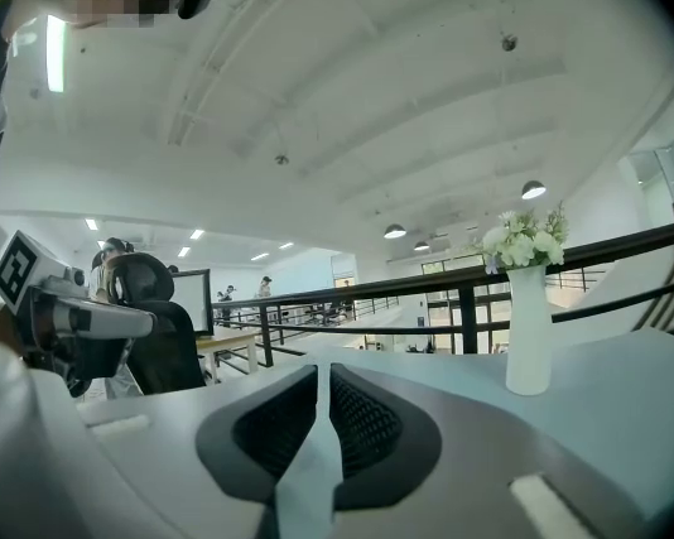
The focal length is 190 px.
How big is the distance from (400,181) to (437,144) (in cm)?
128.1

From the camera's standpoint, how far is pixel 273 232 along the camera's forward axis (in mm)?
3604

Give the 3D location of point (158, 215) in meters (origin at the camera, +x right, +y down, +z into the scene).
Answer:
(-2.458, -0.777, 1.975)

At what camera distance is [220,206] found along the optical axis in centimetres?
274.8

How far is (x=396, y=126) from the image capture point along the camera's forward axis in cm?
290.1

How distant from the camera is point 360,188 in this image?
479.6 centimetres

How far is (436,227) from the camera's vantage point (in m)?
6.086

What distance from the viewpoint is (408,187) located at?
15.580 feet

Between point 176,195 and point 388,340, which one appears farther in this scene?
point 388,340

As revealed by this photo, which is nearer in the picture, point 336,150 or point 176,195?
point 176,195

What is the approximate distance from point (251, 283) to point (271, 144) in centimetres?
393.7

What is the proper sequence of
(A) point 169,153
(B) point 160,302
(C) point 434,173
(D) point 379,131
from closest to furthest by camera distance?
(B) point 160,302, (A) point 169,153, (D) point 379,131, (C) point 434,173

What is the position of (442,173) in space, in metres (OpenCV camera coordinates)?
(2.592, -2.333, 4.134)

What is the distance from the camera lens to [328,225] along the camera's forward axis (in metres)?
4.954

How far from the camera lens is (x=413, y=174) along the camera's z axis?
4.221 m

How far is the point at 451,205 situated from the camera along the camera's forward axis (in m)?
5.315

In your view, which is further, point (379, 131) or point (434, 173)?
point (434, 173)

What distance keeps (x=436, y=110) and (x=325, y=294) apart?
3.633 meters

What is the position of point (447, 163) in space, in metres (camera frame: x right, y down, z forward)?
(2.544, -2.411, 3.777)

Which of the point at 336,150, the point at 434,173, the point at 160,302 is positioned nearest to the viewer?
the point at 160,302

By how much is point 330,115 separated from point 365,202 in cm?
295.4

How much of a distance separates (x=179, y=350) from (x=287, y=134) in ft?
11.308

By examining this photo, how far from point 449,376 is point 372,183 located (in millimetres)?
4864
